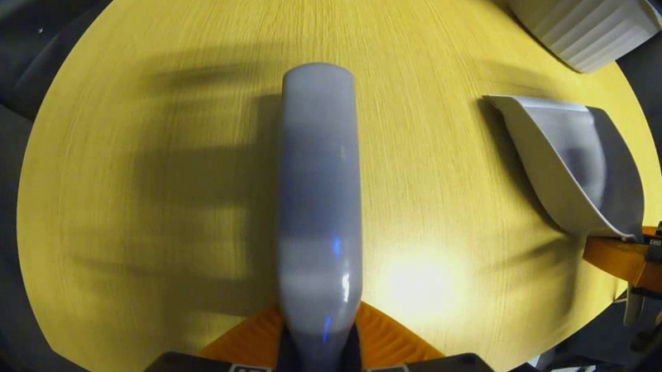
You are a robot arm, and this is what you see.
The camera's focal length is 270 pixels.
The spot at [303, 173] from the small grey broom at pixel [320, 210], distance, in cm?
1.9 cm
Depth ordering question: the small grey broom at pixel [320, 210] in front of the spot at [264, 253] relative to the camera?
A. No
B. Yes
B
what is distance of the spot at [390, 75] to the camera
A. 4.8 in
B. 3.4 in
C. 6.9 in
C
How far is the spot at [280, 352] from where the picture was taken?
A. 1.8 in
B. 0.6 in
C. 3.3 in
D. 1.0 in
C
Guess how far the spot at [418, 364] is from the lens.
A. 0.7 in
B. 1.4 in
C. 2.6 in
C
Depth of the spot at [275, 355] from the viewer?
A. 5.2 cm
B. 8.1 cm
B
